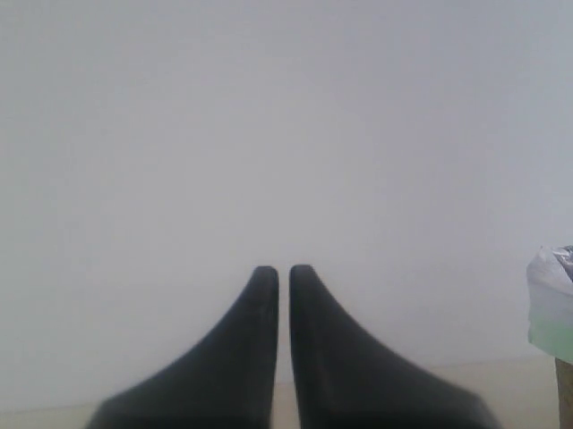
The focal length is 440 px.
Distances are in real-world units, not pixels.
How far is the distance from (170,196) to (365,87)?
0.329 m

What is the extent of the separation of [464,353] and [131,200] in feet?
1.939

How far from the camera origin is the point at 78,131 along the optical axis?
0.609 metres

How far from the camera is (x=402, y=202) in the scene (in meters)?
0.691

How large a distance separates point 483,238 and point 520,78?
25.6cm

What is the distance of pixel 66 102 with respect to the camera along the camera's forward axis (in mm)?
600

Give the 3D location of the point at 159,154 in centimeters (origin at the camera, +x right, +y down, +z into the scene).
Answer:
(-17.8, -5.8, 62.9)

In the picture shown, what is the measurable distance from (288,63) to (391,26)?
6.32 inches

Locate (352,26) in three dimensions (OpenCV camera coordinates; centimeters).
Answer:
(9.7, -24.3, 63.8)

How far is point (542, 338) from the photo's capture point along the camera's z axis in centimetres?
40.8

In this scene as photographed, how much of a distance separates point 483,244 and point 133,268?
21.55 inches

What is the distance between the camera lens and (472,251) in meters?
0.717

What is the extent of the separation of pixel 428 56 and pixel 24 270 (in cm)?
66.1

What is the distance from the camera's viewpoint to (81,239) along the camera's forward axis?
636mm

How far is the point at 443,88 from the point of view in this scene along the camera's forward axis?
66.8 cm

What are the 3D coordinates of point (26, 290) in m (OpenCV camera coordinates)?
(-0.370, 0.137, 0.638)

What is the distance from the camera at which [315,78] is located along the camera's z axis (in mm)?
643

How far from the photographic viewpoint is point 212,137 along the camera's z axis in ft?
2.084

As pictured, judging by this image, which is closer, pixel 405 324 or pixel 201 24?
pixel 201 24
